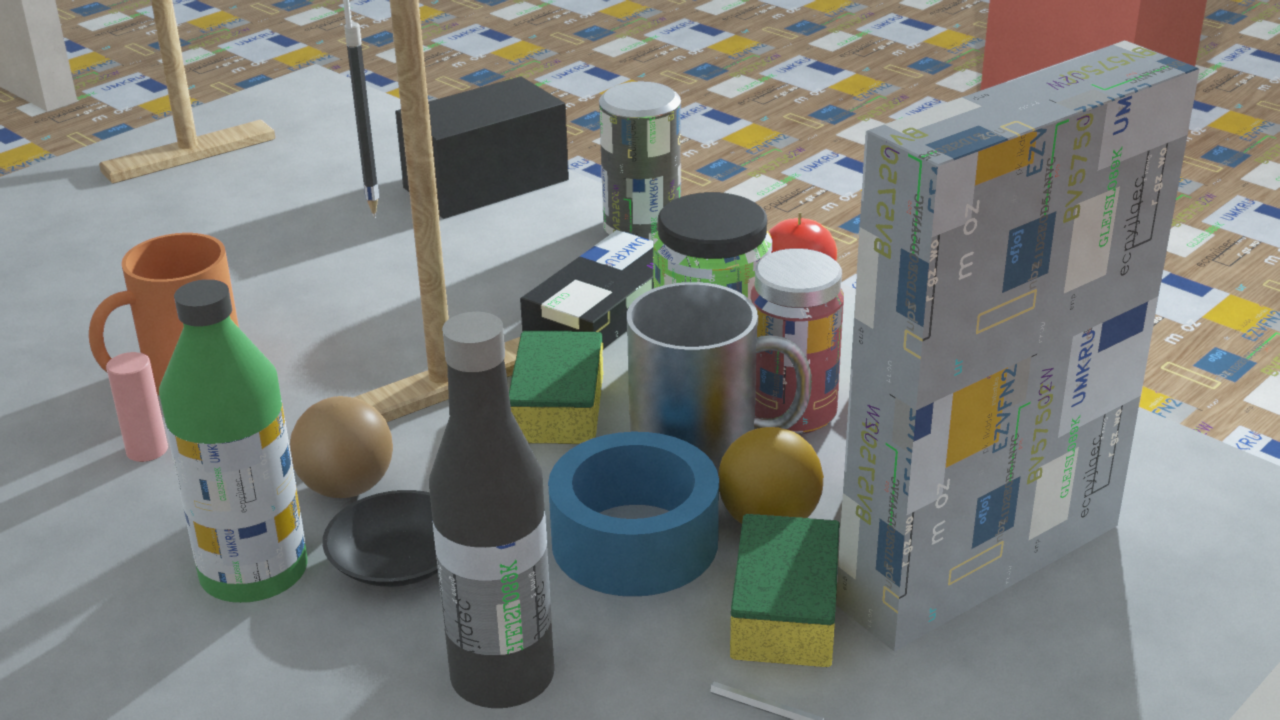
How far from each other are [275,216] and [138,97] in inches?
82.23

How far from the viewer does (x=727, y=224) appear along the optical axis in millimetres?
1132

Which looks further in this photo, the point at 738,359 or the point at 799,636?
the point at 738,359

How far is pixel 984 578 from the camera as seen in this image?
96.1 centimetres

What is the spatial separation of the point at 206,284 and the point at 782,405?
0.398 m

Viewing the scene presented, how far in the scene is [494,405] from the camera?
2.677ft

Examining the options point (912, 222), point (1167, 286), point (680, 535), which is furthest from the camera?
point (1167, 286)

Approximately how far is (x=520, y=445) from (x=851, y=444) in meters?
0.191

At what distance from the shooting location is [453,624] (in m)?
0.883

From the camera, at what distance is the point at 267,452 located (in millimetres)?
940

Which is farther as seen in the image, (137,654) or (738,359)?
(738,359)

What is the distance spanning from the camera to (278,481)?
0.956m

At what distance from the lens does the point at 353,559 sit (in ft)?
3.308

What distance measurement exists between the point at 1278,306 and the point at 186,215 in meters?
1.805

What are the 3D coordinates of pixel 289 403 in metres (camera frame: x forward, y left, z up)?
(1.165, 0.252, -0.031)

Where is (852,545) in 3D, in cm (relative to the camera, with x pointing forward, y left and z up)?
(93.5, -12.3, -10.7)

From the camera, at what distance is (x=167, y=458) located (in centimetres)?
111.1
